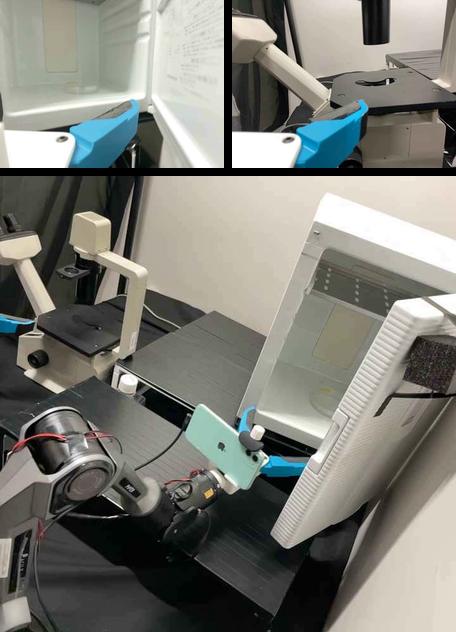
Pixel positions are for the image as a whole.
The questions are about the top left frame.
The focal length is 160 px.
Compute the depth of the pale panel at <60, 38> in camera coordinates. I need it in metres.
Depth: 0.490 metres.
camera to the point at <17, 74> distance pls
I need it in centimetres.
I'd say 45.7 centimetres.
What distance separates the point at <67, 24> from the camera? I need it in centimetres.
It's 49.4 centimetres away.
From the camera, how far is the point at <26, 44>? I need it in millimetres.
Depth: 454 millimetres.
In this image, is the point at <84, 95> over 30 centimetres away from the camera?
Yep.
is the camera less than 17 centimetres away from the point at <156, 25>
Nope.
